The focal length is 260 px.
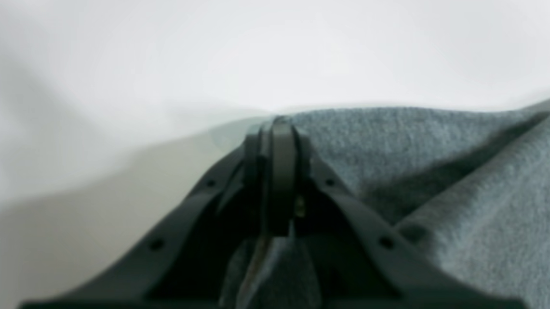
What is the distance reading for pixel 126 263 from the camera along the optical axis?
5.5cm

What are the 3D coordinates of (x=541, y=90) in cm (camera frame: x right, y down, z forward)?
(14.6, -3.5, 14.1)

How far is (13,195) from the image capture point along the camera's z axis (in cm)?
13.0

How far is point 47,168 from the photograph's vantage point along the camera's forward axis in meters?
0.132

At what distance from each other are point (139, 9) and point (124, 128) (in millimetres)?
62

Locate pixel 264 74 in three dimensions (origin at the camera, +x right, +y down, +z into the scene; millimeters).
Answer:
(-5, -41, 137)

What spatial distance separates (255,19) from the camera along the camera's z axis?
0.449 feet

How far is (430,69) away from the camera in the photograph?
13.9 cm

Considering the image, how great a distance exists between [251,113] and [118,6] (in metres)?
0.088

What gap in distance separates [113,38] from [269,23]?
8.1 cm

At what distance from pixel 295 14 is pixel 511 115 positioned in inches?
5.04

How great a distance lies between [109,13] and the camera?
0.135m

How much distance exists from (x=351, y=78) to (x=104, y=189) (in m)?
0.139

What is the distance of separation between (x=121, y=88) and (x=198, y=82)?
0.130 ft

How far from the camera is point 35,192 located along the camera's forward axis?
131mm

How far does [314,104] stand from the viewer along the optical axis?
0.449 ft

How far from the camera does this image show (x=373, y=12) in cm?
13.9

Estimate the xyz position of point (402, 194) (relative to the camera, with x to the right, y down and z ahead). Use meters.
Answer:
(0.065, 0.020, 0.133)
